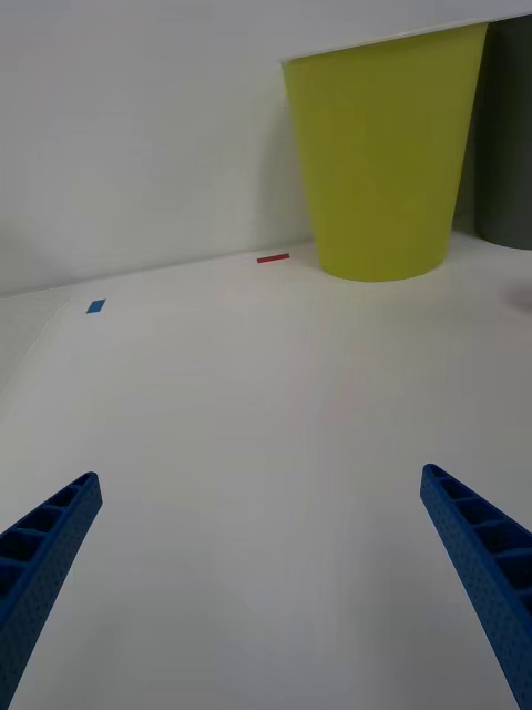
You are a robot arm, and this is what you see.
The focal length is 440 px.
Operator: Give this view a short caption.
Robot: Gripper facing containers on a white surface
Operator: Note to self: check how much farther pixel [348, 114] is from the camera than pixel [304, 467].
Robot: Approximately 11.7 centimeters
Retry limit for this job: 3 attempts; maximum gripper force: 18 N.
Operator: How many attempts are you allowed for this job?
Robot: I am allowed 3 attempts.
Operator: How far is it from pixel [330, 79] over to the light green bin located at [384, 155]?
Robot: Approximately 8.3 centimeters
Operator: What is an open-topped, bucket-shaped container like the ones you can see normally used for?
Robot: It is normally used for holding things, such as rubbish or small items.
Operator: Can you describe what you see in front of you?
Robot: A white surface against a white wall holds a yellow-green tapered container and part of a dark grey one, with small blue and red marks on the surface and blue gripper fingers at the edges.
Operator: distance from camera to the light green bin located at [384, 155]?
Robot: Approximately 41.4 centimeters
